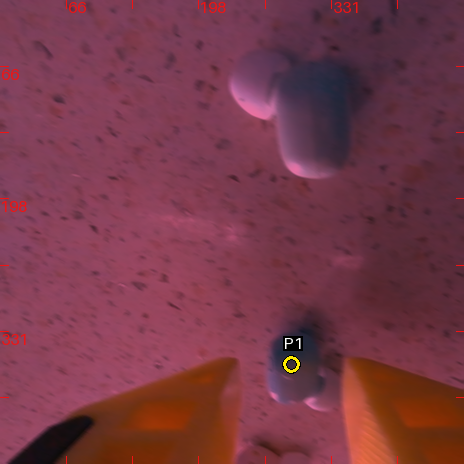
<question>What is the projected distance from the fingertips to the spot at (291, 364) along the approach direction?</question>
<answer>0.7 cm</answer>
